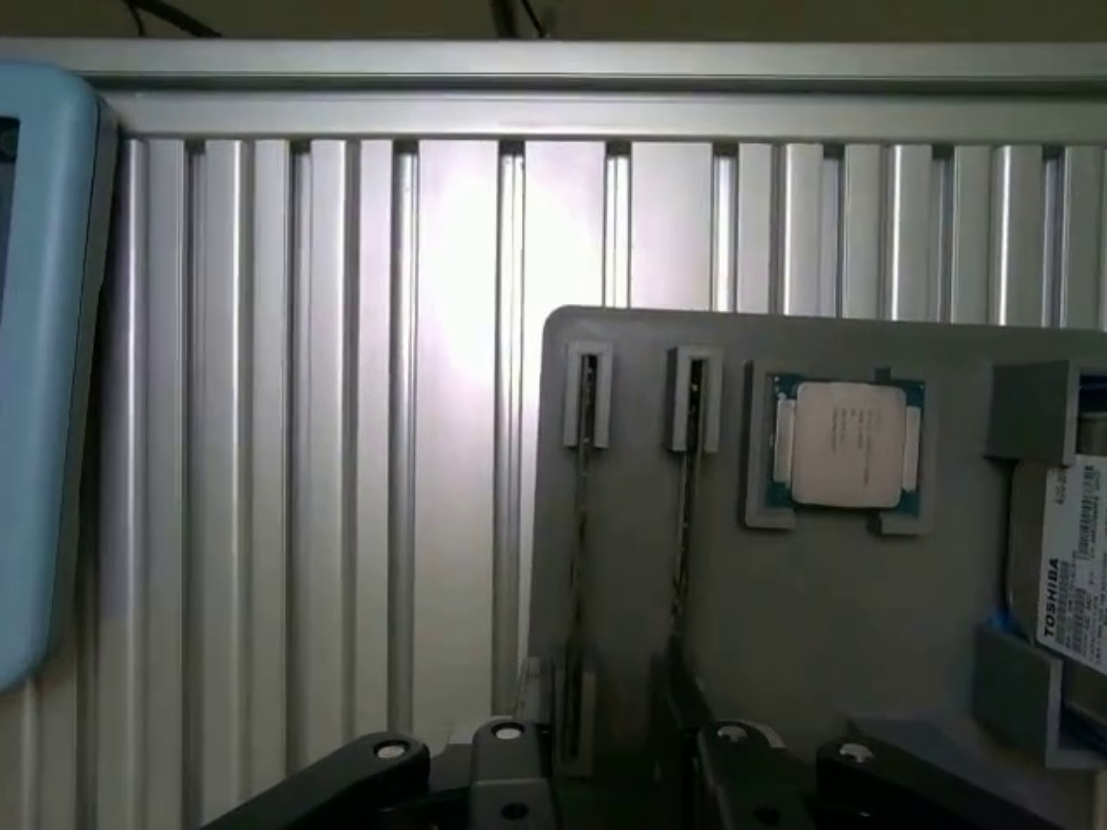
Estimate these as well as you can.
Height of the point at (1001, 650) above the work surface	2.2 centimeters
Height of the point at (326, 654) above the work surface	0.0 centimeters
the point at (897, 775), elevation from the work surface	16.2 centimeters
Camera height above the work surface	25.3 centimeters
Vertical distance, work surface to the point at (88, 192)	2.7 centimeters
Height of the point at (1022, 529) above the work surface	2.2 centimeters
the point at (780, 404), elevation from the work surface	1.9 centimeters
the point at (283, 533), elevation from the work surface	0.0 centimeters
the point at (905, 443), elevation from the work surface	1.9 centimeters
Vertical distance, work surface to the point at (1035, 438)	3.3 centimeters
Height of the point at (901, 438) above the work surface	2.0 centimeters
